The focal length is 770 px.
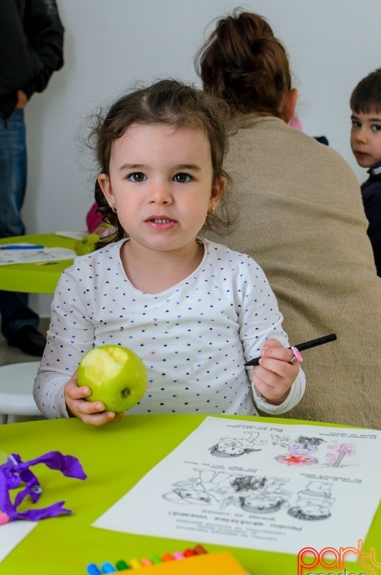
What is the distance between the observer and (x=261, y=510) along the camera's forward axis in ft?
2.46

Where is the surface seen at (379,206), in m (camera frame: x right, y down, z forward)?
(0.64, -0.28, 2.63)

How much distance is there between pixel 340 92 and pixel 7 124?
189 centimetres

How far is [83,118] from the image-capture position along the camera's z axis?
440 centimetres

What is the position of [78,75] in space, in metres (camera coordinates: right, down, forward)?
(-0.65, -1.24, 4.51)

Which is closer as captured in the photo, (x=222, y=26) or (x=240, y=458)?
(x=240, y=458)

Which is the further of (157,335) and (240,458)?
(157,335)

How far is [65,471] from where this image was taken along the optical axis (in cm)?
83

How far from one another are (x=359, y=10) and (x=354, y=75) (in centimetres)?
36

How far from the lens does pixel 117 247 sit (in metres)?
1.44

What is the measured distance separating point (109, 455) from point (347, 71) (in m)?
3.93

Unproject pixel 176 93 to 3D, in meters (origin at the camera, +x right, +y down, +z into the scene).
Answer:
(-0.02, -0.34, 1.36)

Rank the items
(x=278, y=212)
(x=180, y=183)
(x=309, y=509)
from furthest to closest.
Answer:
(x=278, y=212) > (x=180, y=183) > (x=309, y=509)

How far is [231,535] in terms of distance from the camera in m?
0.70

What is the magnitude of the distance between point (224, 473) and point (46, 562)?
0.24 metres

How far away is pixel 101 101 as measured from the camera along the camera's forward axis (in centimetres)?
452

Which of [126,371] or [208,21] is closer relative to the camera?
[126,371]

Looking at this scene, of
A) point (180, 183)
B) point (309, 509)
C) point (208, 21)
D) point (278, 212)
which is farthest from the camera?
point (208, 21)

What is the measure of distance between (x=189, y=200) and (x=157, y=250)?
0.39ft

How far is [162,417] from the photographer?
105 centimetres

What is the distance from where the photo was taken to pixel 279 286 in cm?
169

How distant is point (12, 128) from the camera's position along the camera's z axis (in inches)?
161

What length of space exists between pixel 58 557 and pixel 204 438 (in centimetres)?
32
